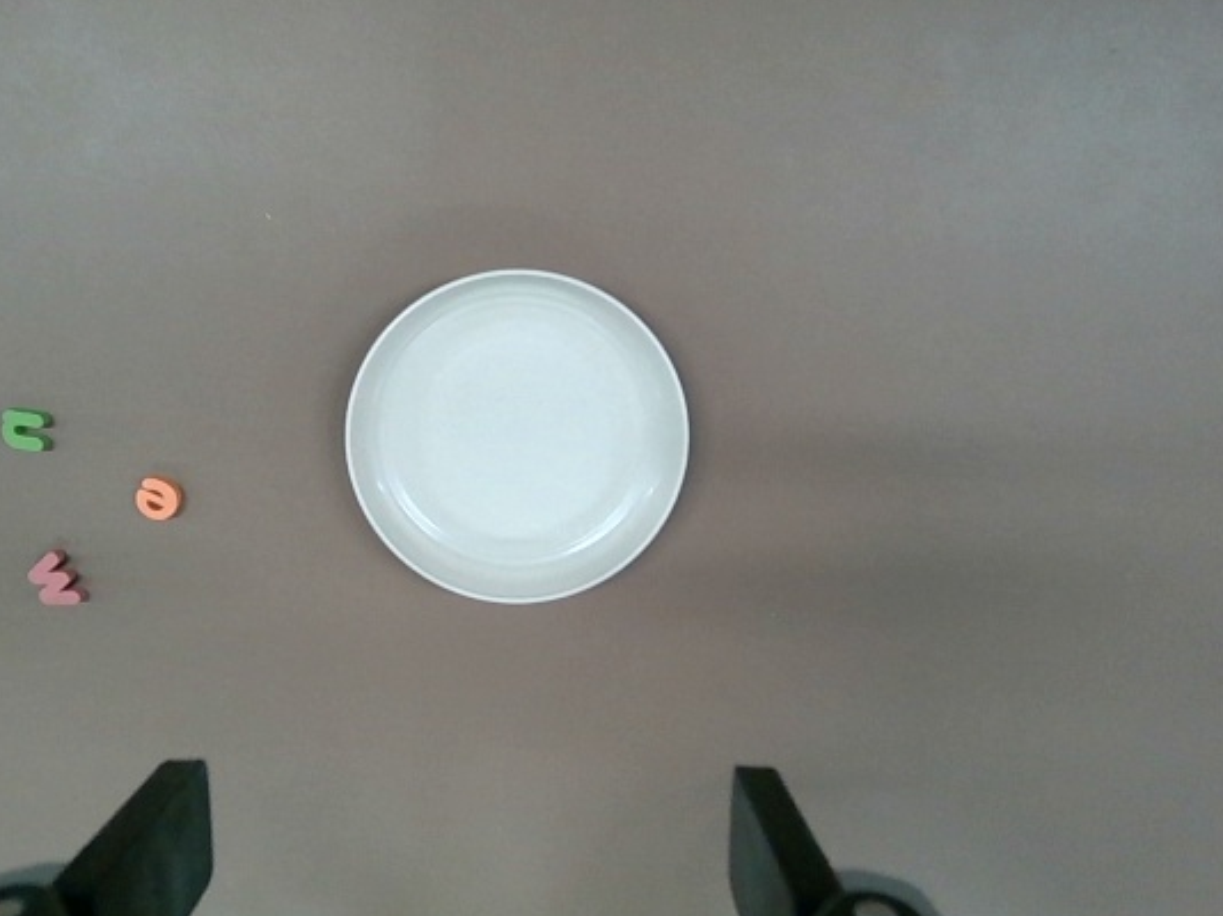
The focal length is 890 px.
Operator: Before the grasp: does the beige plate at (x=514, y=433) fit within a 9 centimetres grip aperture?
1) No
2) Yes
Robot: 1) No
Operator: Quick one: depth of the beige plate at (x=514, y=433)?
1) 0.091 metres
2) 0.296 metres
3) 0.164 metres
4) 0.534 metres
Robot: 4) 0.534 metres
